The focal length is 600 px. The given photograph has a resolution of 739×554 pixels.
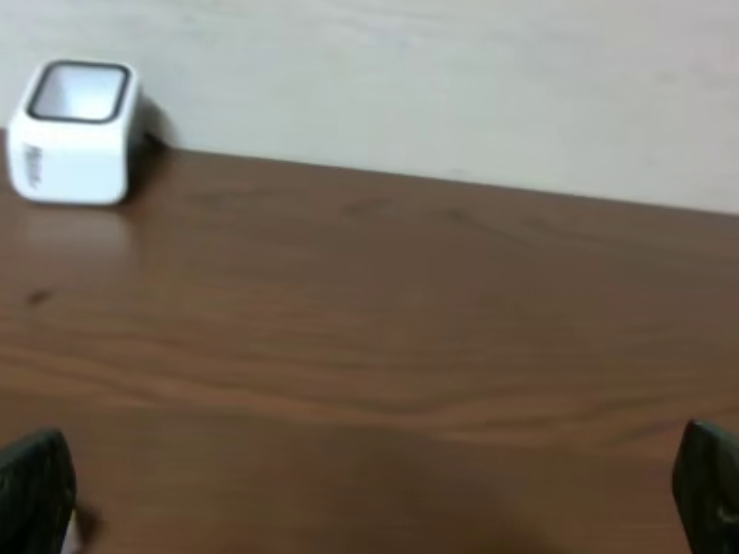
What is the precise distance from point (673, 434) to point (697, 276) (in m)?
0.215

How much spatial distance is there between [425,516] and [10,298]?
0.939 ft

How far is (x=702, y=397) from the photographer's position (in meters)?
0.376

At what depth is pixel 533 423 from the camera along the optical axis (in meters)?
0.339

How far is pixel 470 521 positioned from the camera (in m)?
0.281

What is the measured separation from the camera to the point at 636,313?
1.475 ft

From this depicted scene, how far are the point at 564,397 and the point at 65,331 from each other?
0.984 ft

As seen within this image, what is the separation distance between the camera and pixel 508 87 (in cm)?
56.7

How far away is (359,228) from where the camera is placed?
50.6 cm

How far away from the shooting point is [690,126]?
1.916 feet

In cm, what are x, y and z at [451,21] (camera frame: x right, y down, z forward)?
(7.5, -23.2, 53.7)

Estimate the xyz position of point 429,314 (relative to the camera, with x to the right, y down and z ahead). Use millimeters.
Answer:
(41, 26, 415)

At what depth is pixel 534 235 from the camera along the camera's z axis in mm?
535

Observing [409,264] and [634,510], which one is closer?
[634,510]

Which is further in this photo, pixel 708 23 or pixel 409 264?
pixel 708 23

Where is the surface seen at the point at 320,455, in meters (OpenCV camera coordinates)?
(-0.024, 0.089, 0.302)

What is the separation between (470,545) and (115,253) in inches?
12.20

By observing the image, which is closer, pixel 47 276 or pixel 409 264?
pixel 47 276

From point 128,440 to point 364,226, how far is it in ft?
0.896

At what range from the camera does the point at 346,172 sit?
59.9 centimetres

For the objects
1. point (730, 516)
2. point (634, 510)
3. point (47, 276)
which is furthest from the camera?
point (47, 276)

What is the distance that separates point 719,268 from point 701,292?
0.188 feet

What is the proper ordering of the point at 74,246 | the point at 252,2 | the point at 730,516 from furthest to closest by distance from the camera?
the point at 252,2
the point at 74,246
the point at 730,516
